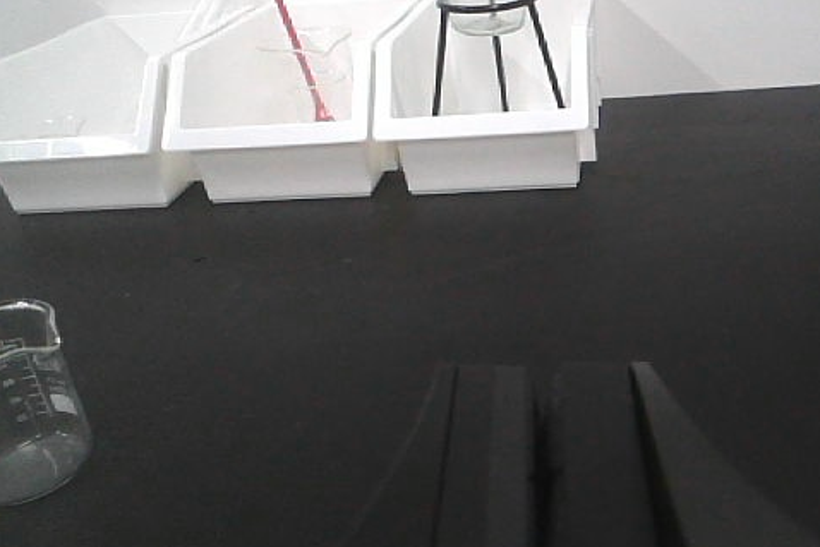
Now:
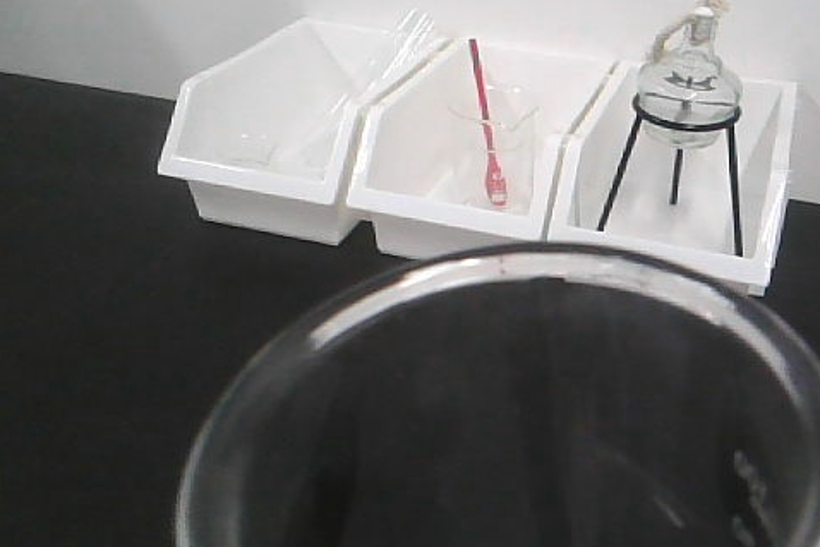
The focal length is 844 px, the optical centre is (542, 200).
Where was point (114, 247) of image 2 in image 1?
out of view
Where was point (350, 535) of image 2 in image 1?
out of view
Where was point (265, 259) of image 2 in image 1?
[89, 230]
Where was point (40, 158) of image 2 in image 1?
out of view
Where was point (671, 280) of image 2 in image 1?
moved
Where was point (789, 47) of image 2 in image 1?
out of view
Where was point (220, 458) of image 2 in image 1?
on the gripper
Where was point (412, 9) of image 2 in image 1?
out of view
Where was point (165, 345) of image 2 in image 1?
out of view
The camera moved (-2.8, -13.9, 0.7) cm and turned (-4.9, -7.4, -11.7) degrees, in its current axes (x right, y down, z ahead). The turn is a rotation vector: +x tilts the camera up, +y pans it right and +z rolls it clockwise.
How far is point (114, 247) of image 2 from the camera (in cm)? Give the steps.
In image 1: out of view, so can't triangulate
Depth by eye: about 67.1 cm
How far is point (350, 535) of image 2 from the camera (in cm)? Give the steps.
In image 1: out of view, so can't triangulate
Depth by eye: about 10.7 cm
